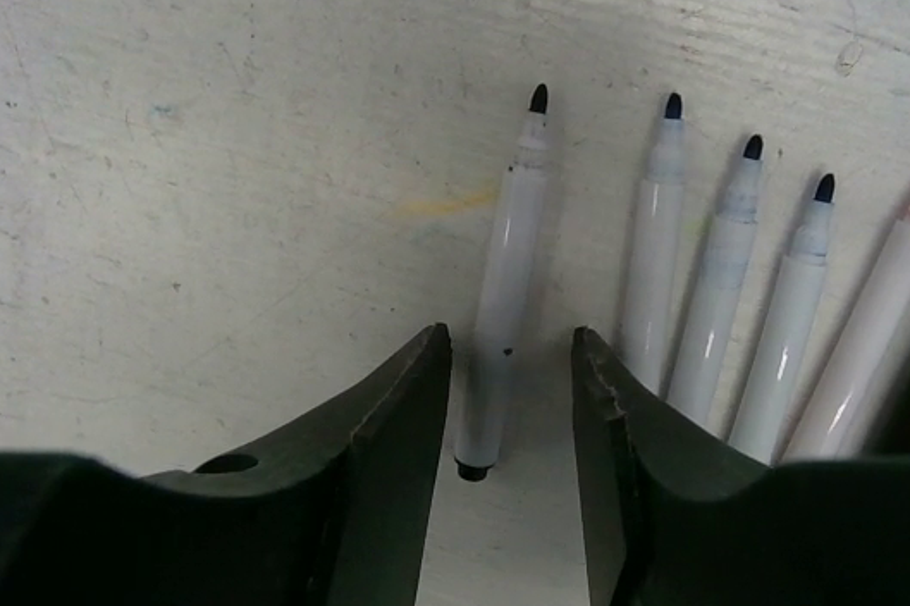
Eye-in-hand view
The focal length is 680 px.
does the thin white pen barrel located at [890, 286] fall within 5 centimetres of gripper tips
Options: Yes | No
No

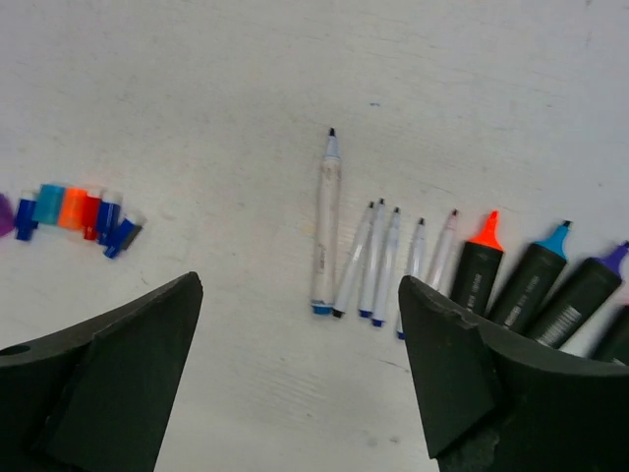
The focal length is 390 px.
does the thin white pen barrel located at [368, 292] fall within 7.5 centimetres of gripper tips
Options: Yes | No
No

